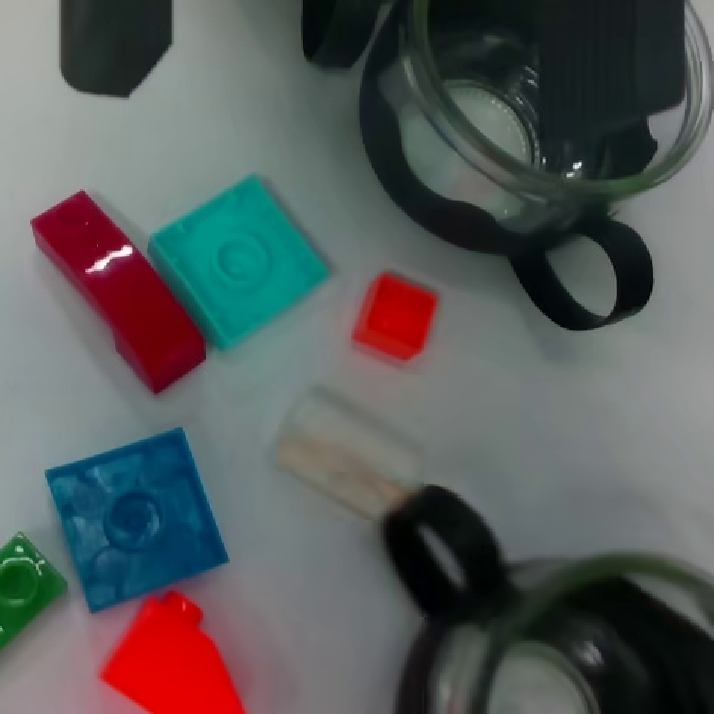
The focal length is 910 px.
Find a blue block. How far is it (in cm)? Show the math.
Position in the image: (133, 509)
Edge pixels: (113, 451), (160, 587)
Span in the image = √((160 - 113)² + (587 - 451)²) = 144 px
Actual span ≈ 3.1 cm
Distance = focal length · actual span / span in the image = 910 · 3.1 / 144 = 19.6 cm
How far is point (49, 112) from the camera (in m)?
0.229
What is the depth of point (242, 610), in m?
0.207
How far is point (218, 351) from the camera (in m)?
0.221
